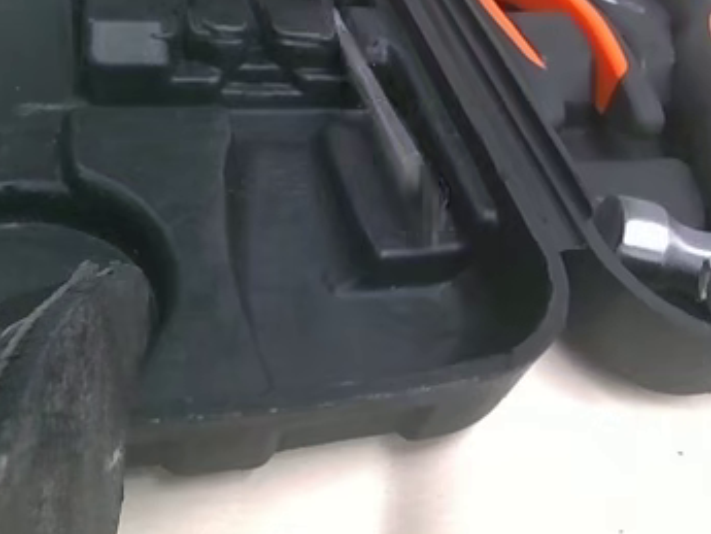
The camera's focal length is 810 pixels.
Operator: Is point (524, 264) further away from the camera than point (240, 89)?
Robot: Nope
Operator: how far past point (376, 466) is point (167, 89), depth-wise
Robot: Approximately 4.5 cm
Operator: Estimate how far from the lens point (439, 135) is.
Robot: Approximately 19.3 cm
Operator: Does point (124, 308) lie farther from the camera than point (75, 217)?
Robot: Nope
